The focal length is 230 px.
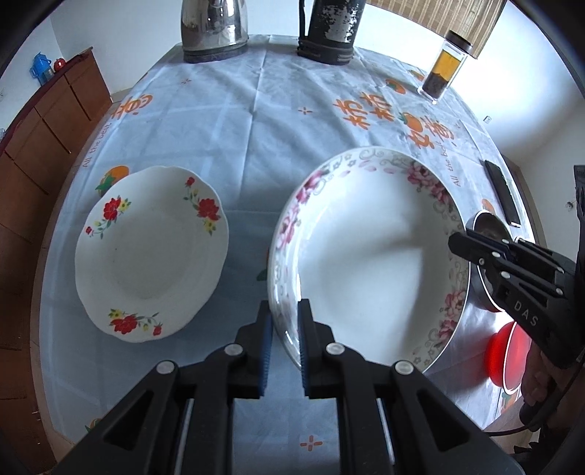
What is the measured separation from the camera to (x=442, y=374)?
7.28 inches

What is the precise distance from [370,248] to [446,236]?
75mm

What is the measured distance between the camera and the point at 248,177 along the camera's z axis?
24.0 centimetres

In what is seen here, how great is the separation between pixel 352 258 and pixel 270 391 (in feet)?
0.450

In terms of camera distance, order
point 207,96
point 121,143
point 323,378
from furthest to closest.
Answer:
point 207,96, point 121,143, point 323,378

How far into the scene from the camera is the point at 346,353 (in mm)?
73

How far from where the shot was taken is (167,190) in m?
0.207

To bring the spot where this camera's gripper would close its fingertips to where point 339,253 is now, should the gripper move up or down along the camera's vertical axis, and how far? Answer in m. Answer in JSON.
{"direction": "up", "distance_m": 0.032}

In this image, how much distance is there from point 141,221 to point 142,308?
95 millimetres

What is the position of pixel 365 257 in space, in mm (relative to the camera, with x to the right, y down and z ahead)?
(59, 6, 158)

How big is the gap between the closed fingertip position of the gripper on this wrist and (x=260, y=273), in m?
0.080

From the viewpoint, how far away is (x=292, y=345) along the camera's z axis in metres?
0.118

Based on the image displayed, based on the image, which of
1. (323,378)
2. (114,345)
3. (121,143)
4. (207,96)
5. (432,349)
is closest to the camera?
(323,378)

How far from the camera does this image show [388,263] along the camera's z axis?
6.32 inches

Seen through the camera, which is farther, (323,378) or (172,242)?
(172,242)

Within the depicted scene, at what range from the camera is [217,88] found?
0.298 meters

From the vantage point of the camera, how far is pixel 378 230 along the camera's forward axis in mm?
160

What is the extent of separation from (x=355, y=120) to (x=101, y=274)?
0.398 m

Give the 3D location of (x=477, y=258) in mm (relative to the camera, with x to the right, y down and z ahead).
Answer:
(147, 6, 125)

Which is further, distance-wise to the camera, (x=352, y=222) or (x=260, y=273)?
(x=260, y=273)

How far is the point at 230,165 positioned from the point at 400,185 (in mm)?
186

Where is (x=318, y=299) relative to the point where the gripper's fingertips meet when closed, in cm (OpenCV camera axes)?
(2.2, -0.1, 1.5)

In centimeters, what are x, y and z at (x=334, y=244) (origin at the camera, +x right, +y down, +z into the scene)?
(3.4, -0.4, 15.3)

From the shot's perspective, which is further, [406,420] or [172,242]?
[172,242]

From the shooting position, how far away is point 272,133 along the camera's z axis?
0.266m

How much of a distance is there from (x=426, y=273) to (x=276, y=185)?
17.6 centimetres

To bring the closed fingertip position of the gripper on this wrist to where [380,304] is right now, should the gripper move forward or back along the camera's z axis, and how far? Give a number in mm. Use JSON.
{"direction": "forward", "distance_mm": 25}
